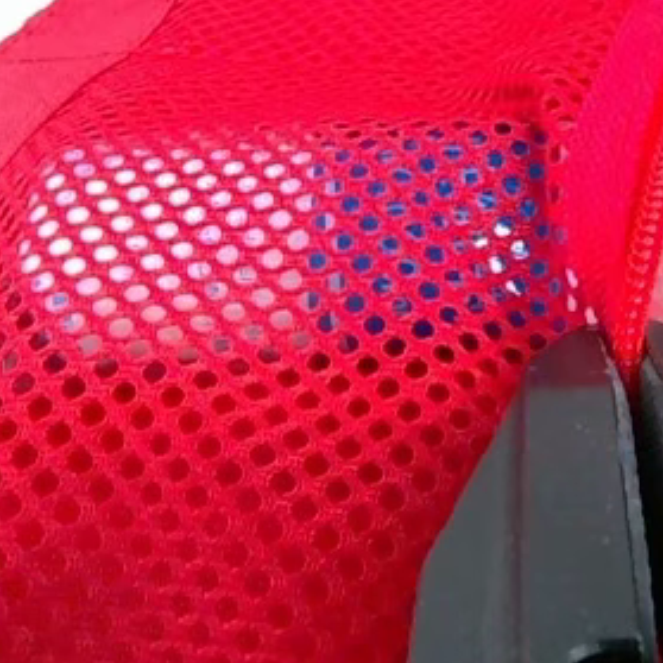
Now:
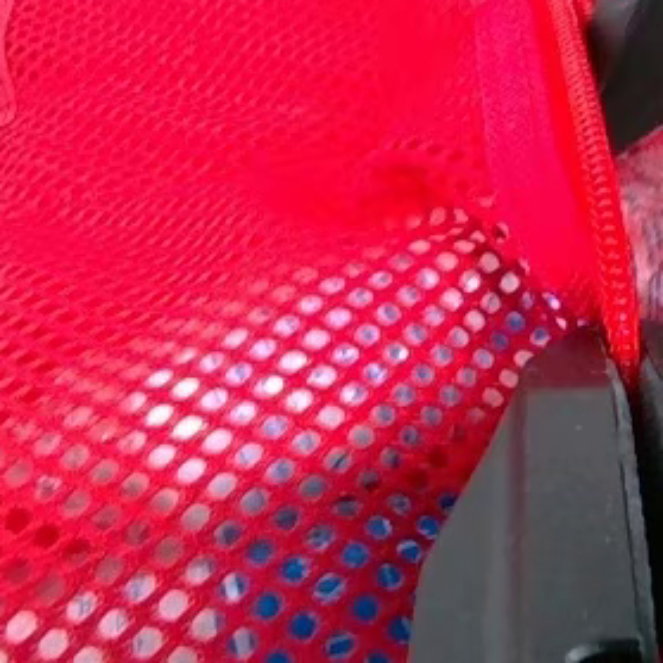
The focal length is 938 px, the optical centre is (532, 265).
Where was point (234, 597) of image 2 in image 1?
hidden
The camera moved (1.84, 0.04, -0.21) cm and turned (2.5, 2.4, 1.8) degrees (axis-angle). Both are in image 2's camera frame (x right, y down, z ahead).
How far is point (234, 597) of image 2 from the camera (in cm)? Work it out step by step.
In image 1: hidden, so can't triangulate
Depth ≈ 8.7 cm
